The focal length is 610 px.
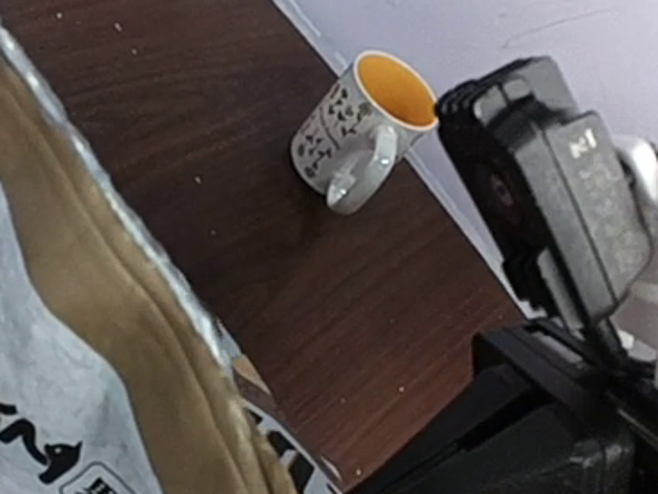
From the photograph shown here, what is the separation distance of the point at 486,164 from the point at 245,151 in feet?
1.443

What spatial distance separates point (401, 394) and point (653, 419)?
384 millimetres

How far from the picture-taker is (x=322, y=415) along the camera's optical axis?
451 millimetres

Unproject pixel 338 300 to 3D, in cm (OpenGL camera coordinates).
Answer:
(0.8, -4.6, -51.4)

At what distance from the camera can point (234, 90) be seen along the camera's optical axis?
573 mm

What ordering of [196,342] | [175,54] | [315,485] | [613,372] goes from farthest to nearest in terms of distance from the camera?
[175,54] > [315,485] > [613,372] > [196,342]

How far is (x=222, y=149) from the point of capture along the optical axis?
1.730ft

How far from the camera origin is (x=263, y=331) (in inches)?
18.12

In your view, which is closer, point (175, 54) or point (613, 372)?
point (613, 372)

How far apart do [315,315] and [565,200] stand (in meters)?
0.395

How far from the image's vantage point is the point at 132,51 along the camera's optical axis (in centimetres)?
53.1

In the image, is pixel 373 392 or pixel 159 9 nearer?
pixel 373 392

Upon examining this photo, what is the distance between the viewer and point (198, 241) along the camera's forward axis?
467 millimetres

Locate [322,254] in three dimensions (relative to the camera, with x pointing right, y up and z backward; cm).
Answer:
(-0.5, -0.6, -53.0)

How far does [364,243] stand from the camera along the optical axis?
1.847 ft

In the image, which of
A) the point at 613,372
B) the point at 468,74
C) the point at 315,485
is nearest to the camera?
the point at 613,372

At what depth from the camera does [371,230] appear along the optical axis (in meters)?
0.577

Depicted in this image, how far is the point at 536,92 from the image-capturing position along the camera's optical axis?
11.0cm

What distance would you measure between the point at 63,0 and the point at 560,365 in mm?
556

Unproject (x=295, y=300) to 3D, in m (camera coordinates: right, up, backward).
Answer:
(-0.027, -0.044, -0.491)

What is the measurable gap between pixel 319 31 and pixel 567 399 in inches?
26.03

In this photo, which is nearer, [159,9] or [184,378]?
[184,378]

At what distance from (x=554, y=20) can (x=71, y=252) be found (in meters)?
0.576
